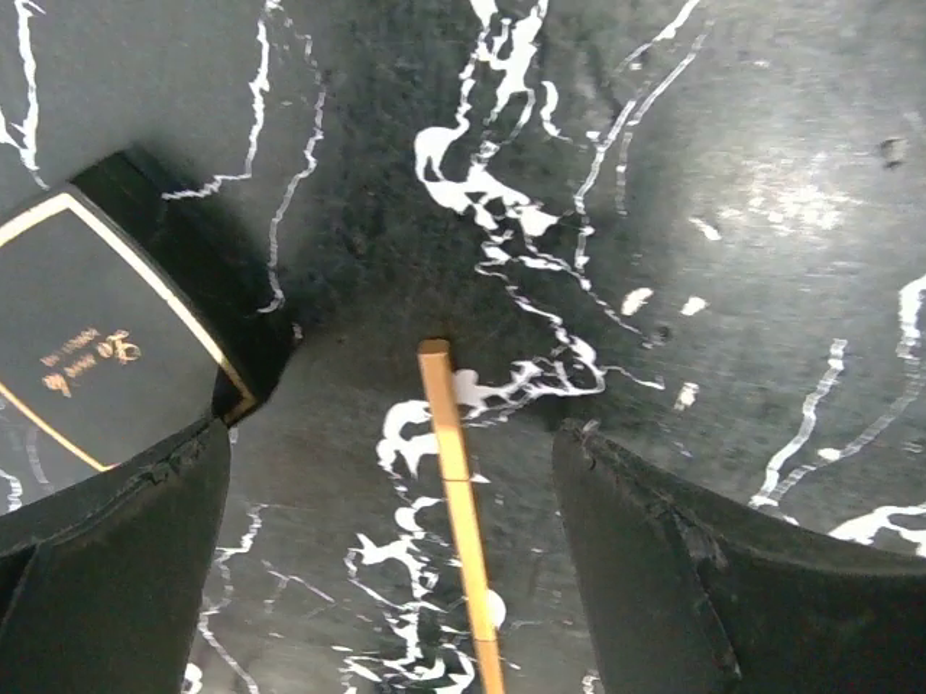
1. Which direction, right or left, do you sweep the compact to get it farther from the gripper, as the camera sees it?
Left
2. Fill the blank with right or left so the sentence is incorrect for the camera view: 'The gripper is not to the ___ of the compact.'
Right
